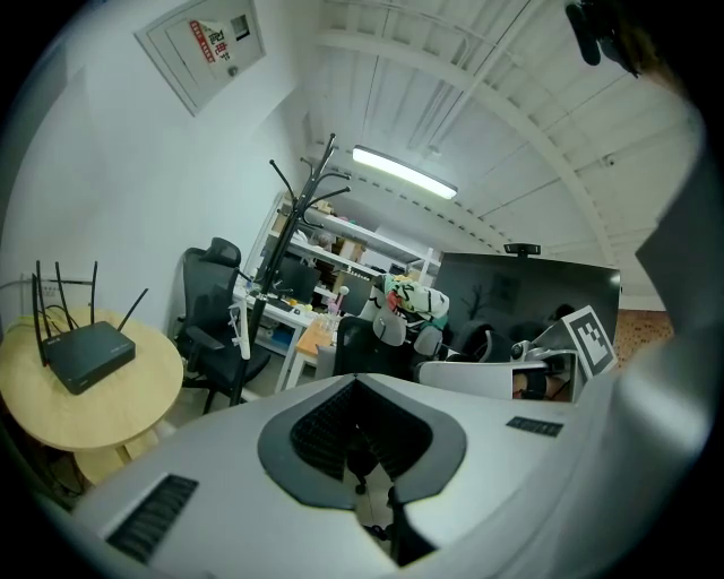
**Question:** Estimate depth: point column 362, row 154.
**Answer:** 1.52 m

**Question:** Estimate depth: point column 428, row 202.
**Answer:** 2.57 m

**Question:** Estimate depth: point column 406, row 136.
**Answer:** 1.53 m

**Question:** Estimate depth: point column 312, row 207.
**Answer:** 1.90 m

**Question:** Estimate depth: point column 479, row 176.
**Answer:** 1.62 m

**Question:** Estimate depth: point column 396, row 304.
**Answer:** 0.60 m

